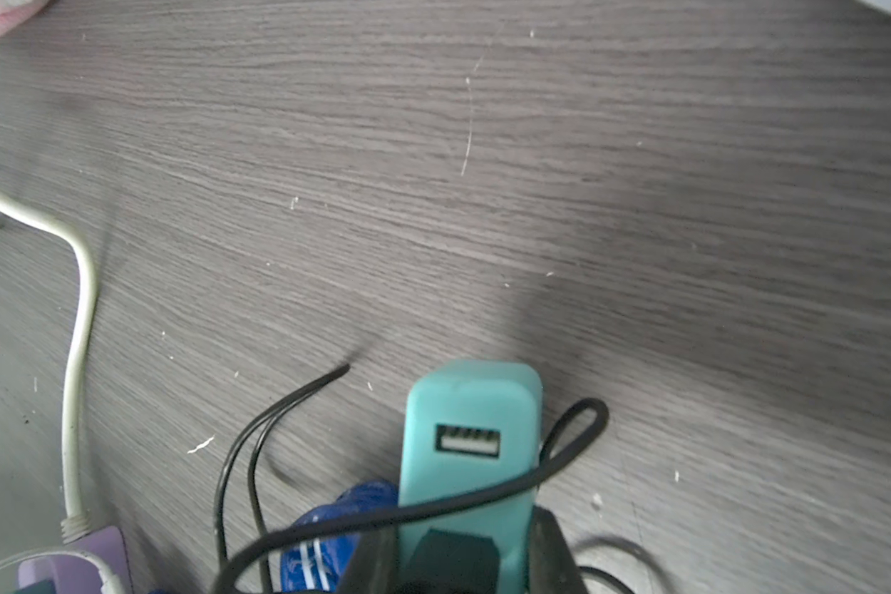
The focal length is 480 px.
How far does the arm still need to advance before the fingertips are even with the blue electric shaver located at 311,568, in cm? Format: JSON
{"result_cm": 3.3}

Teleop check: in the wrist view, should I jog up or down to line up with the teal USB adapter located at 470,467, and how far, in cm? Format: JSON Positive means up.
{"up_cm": 1.5}

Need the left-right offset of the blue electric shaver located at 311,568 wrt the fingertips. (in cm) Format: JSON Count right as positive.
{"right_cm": -5.6}

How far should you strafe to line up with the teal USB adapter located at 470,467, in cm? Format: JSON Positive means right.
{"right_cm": -0.3}

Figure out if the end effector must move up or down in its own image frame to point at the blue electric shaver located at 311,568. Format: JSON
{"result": "down"}

